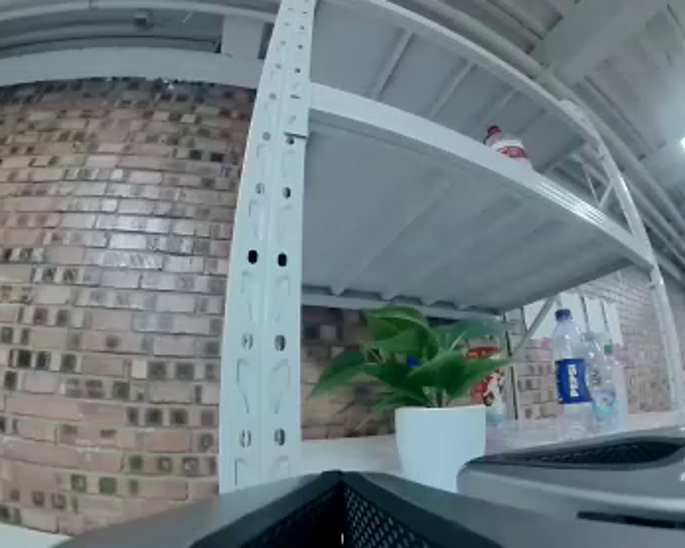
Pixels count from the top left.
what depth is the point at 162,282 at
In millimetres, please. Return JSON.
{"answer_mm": 759}
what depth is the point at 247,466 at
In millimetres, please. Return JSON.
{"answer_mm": 146}
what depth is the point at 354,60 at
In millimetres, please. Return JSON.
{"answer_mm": 668}
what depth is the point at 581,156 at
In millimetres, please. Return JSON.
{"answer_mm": 1816}
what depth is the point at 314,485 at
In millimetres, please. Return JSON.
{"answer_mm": 85}
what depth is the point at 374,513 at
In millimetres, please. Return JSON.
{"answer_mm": 72}
